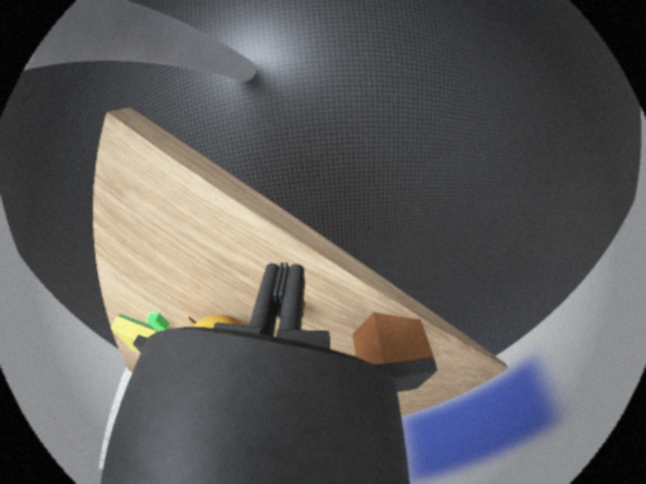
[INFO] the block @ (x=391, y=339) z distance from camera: 16.7 cm
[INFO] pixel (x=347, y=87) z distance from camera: 64.5 cm
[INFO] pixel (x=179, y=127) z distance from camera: 68.0 cm
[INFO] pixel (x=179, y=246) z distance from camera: 13.9 cm
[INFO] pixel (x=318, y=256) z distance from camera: 14.8 cm
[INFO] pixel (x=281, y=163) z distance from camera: 81.4 cm
